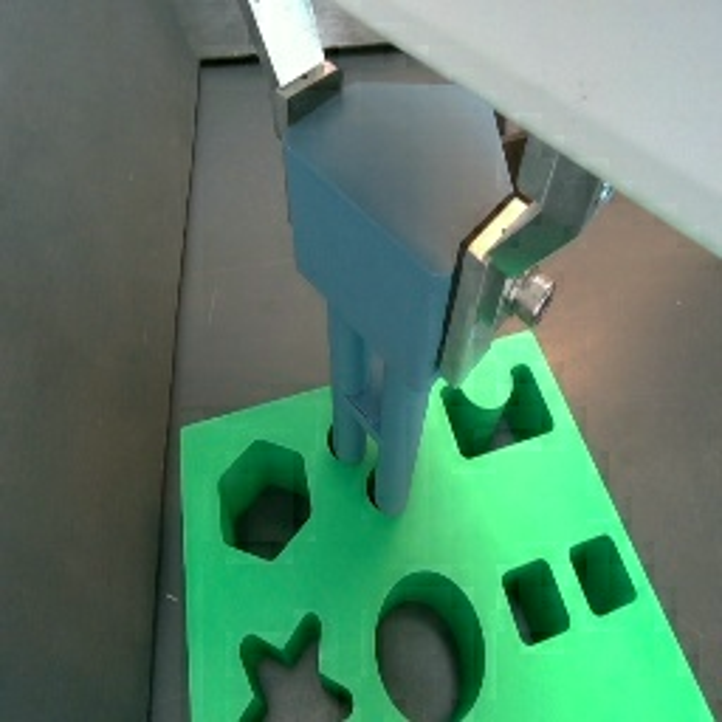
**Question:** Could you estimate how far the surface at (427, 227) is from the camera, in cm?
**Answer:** 12.7cm

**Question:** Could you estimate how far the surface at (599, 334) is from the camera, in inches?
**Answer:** 14.2in

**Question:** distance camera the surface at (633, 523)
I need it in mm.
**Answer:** 292mm

